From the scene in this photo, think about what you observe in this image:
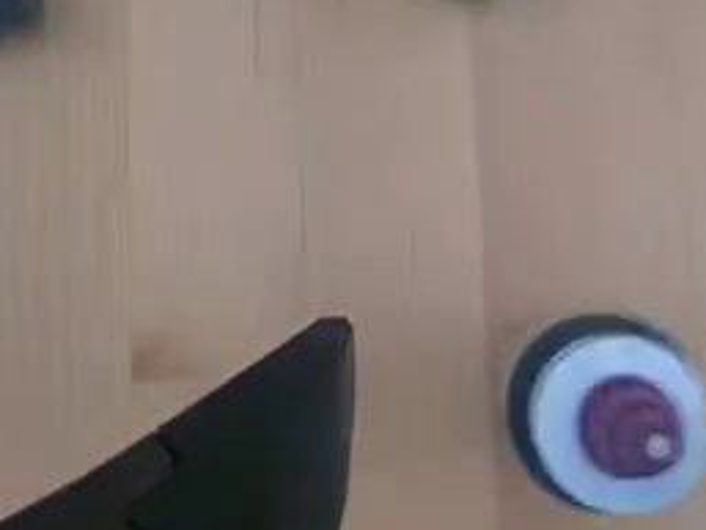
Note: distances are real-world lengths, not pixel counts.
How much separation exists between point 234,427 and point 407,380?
0.527 feet

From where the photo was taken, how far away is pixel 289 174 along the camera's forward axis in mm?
241

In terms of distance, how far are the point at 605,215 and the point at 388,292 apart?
0.06 m

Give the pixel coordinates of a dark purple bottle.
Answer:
(608, 421)

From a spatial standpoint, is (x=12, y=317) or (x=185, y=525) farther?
(x=12, y=317)

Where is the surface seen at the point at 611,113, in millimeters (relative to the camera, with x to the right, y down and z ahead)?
(69, -40, 232)

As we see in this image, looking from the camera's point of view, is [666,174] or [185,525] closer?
[185,525]

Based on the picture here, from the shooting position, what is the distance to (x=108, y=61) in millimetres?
250

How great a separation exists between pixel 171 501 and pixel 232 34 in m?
0.20

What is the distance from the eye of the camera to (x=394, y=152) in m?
0.24

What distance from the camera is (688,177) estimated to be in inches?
9.00

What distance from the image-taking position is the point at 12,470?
244 millimetres

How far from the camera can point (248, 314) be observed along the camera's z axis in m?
0.24

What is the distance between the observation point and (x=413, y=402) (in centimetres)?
23.3

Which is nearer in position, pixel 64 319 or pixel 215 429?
pixel 215 429

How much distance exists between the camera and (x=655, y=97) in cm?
23.1

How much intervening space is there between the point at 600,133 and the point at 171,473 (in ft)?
0.62

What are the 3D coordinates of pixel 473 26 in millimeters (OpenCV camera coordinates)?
(33, -65, 238)
